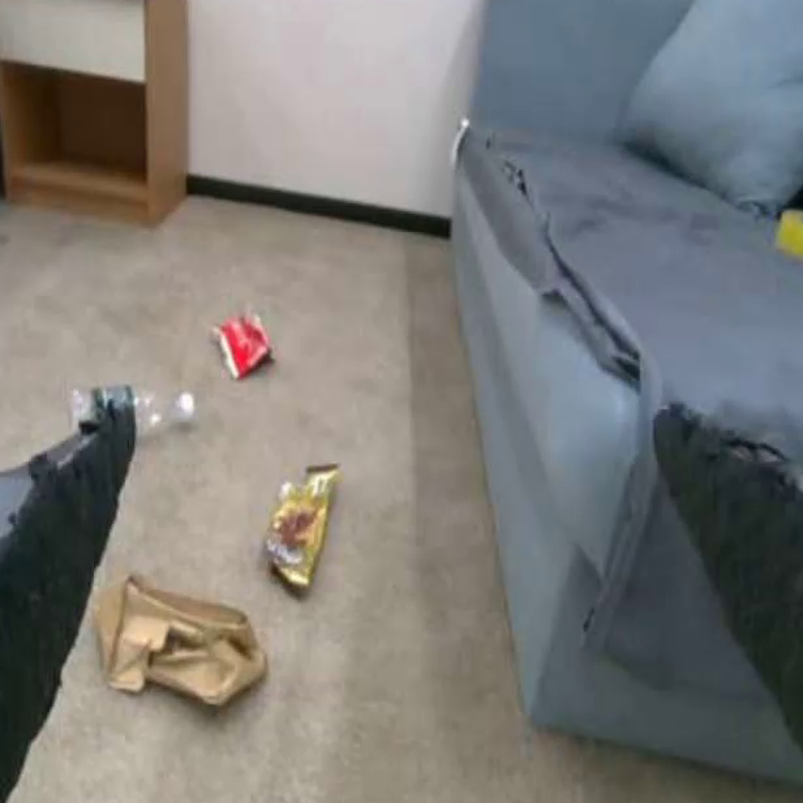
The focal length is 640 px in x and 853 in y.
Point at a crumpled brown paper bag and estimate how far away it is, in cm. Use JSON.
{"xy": [174, 638], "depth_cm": 64.5}
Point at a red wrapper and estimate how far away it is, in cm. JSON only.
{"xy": [244, 343], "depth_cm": 119.4}
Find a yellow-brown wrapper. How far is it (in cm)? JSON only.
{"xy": [301, 524], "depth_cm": 84.4}
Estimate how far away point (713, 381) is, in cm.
50.2
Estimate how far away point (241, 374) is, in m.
1.147
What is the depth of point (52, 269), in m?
1.406
